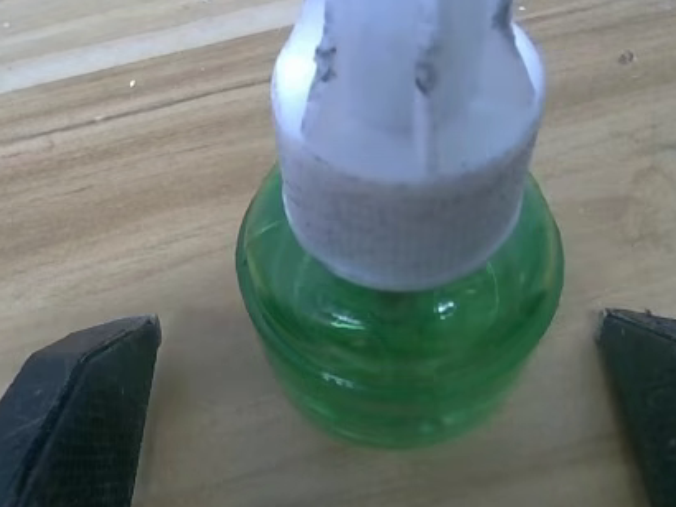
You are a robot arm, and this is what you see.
**Question:** How far into the scene is the green bottle at (398, 302), counting from the camera? No need to be exact.
**Answer:** 7 centimeters

**Question:** So how far away from us is the spot at (218, 200) in this picture? No need to be exact.
**Answer:** 13 centimeters

**Question:** Please report the distance between the lens and the spot at (23, 46). No need to be exact.
**Answer:** 16 centimeters

**Question:** Can you tell if the spot at (71, 188) is closer to the camera than the spot at (441, 493)?
**Answer:** No

**Question:** The spot at (355, 463) — depth? No need to be exact.
**Answer:** 10 centimeters

**Question:** Please tell me the depth of the spot at (93, 28) as seen from the camera. No need to be exact.
**Answer:** 16 centimeters

**Question:** Work out how far the spot at (127, 226) is from the camera's viewpoint. No need to be exact.
**Answer:** 13 centimeters

**Question:** Determine the distance from the spot at (355, 463) to the green bottle at (398, 302). No need to be exact.
**Answer:** 3 centimeters

